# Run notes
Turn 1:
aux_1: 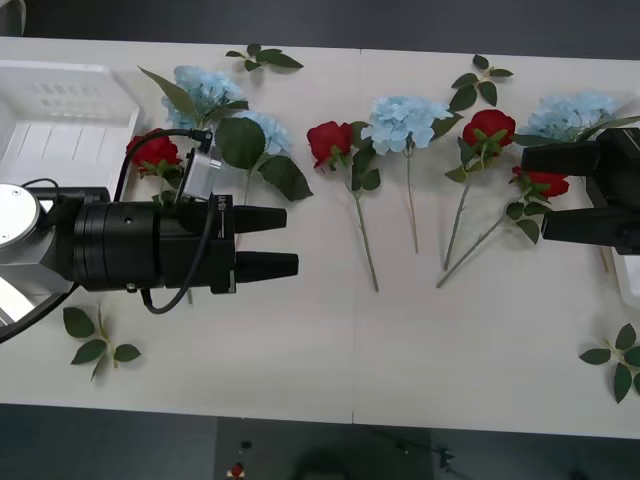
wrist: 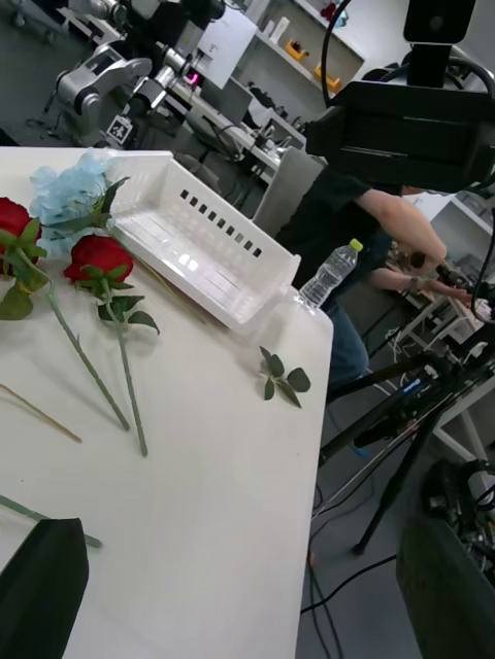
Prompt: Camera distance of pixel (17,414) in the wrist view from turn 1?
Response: Pixel (17,414) in the wrist view from turn 1 sits about 368 millimeters away.

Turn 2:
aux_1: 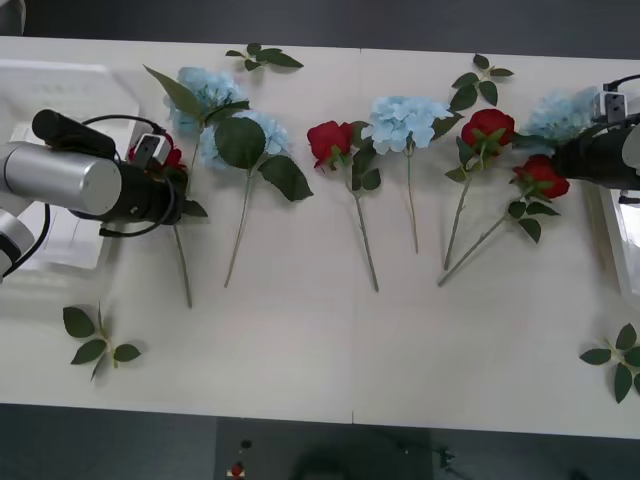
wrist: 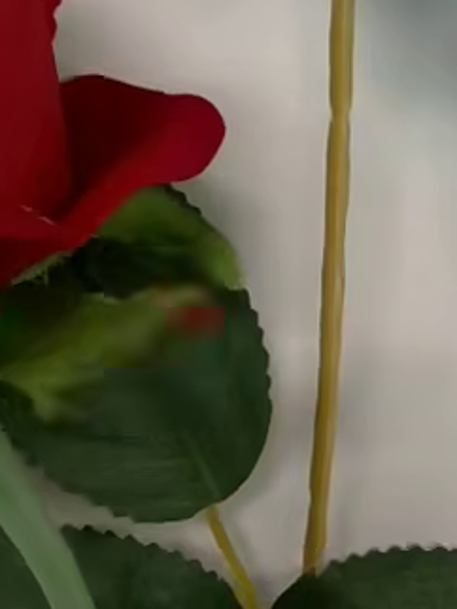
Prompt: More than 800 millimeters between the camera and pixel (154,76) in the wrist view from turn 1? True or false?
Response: True.

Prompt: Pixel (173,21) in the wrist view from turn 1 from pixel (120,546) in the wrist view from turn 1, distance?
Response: About 2190 millimeters, straight-line.

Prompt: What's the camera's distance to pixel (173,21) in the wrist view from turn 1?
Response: It's about 1823 millimeters away.

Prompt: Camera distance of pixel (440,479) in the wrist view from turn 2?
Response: It's roughly 123 millimeters from the lens.

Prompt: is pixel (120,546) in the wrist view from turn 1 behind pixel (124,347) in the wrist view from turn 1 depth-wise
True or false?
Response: False.

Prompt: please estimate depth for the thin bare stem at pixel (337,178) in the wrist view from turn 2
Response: Maybe 119 millimeters.

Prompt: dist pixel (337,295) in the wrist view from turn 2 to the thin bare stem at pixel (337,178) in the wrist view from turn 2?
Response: Straight line: 19 millimeters.

